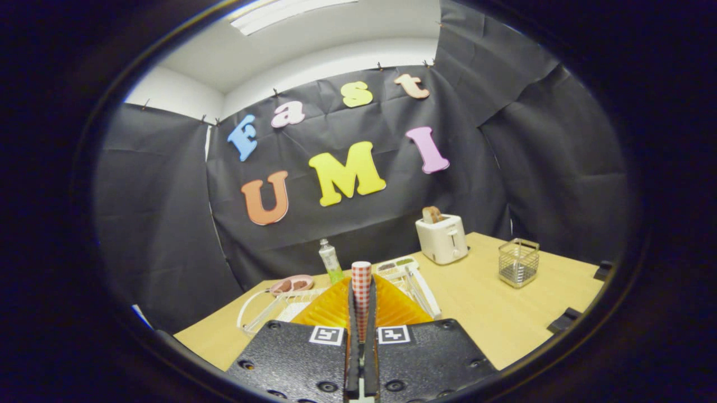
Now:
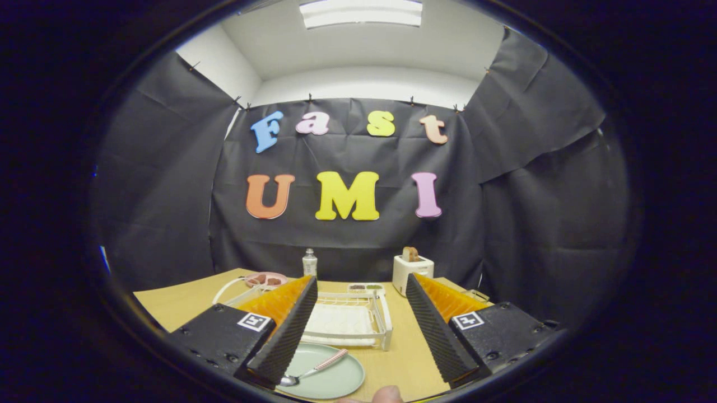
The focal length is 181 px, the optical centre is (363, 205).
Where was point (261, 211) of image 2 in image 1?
[266, 217]
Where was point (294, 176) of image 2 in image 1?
[286, 170]
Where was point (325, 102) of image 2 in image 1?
[292, 92]
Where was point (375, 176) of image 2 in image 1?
[368, 144]
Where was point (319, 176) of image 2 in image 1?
[311, 162]
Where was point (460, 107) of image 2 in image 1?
[430, 62]
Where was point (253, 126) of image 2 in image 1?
[229, 138]
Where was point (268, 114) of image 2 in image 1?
[240, 121]
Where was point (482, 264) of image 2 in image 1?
[508, 209]
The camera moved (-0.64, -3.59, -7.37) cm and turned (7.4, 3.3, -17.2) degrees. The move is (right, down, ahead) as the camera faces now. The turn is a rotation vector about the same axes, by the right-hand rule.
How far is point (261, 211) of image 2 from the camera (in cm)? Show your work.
In image 1: (266, 217)
Lens distortion: too large to triangulate
Depth by eye ≈ 93.8 cm
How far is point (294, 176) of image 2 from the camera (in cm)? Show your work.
In image 1: (286, 170)
Lens distortion: too large to triangulate
Depth by eye ≈ 98.6 cm
